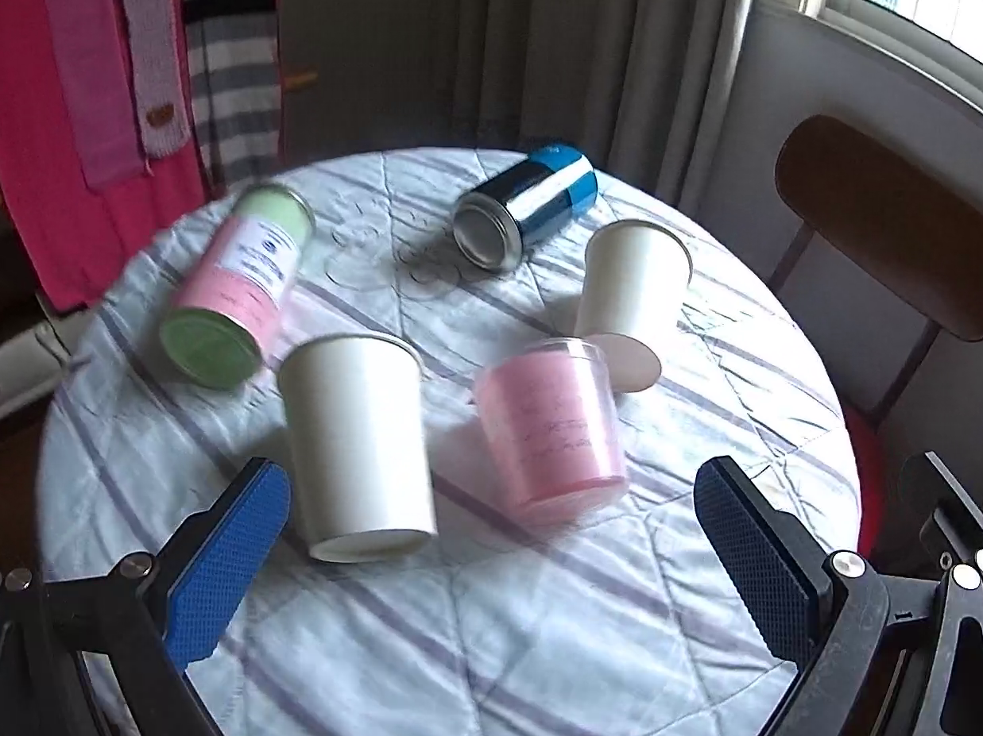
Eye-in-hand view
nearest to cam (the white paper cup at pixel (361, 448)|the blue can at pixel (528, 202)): white paper cup
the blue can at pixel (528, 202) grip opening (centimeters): 6
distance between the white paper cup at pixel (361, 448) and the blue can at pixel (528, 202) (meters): 0.20
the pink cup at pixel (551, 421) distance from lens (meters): 0.20
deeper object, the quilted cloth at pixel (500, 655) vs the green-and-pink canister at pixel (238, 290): green-and-pink canister
